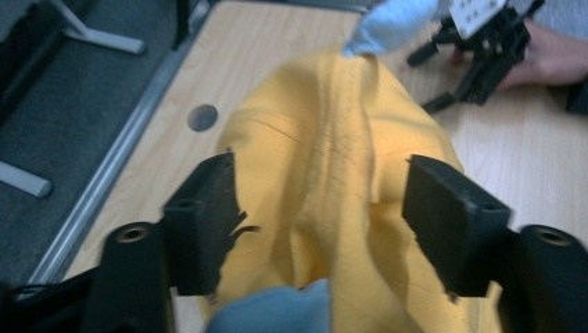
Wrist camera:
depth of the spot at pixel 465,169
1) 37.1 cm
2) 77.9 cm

1

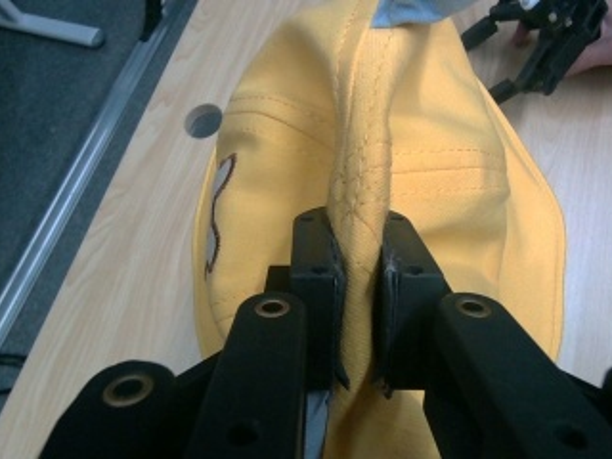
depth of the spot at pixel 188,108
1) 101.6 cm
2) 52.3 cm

2

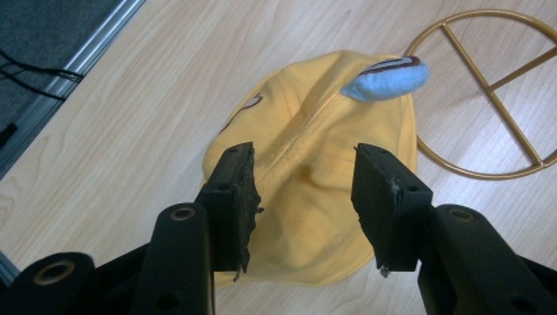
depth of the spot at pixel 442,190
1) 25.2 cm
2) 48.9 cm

1

